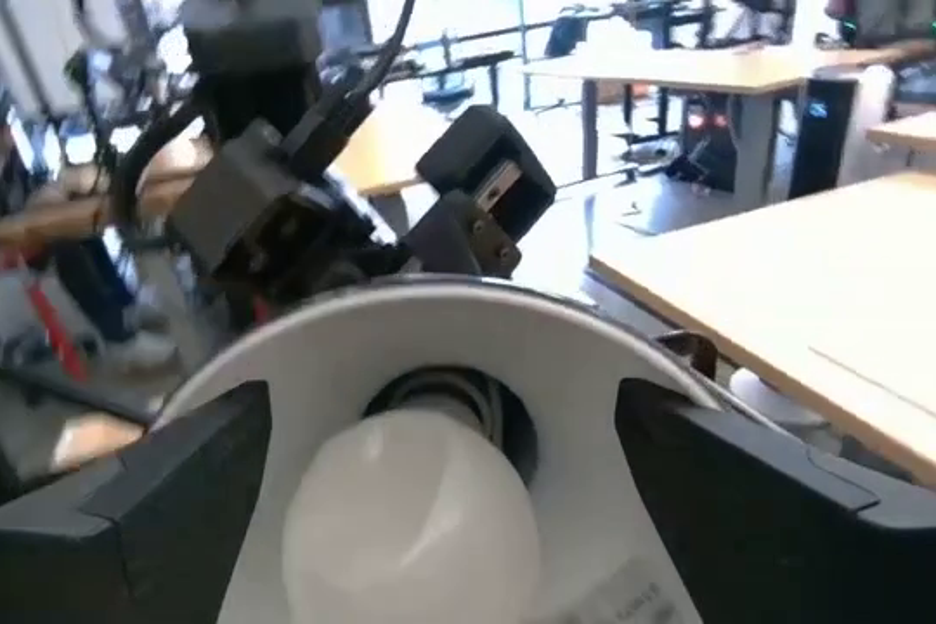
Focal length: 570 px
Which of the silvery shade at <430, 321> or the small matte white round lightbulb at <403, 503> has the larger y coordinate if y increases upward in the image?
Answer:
the silvery shade
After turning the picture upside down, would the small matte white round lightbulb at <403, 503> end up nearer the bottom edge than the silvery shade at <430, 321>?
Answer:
no
